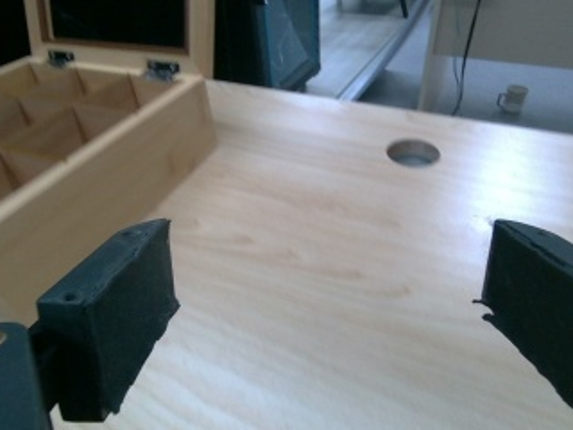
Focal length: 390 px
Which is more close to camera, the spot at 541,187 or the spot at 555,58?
spot at 541,187
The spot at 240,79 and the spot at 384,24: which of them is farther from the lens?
spot at 384,24
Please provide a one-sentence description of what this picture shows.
The picture shows a pale wooden tabletop with a hole in it and an open, compartmented wooden box at the left, viewed between two dark gripper fingers.
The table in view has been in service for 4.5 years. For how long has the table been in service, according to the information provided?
The table has been in service for 4.5 years.
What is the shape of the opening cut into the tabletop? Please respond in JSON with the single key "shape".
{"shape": "round"}
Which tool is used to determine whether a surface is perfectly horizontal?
A spirit level.
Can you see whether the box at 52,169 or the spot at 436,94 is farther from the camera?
spot at 436,94
